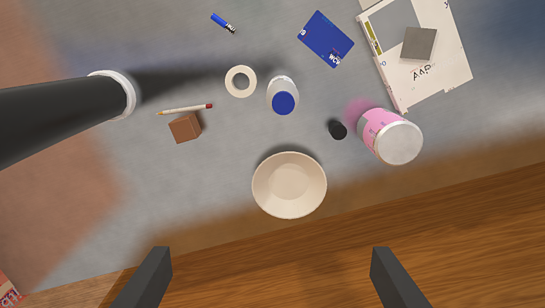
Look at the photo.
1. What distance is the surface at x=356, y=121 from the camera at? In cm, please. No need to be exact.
Roughly 53 cm.
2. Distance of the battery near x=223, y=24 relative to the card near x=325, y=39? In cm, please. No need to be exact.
Roughly 17 cm in a straight line.
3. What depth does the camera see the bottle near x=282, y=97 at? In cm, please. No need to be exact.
Its depth is about 36 cm.
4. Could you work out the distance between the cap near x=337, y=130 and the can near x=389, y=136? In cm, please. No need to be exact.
They're about 10 cm apart.
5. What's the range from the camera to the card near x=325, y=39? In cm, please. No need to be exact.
It's 48 cm away.
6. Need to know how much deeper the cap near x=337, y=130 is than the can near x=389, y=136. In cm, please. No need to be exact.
Estimated 8 cm.
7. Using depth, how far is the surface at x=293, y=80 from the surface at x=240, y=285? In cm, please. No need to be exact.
About 61 cm, straight-line.
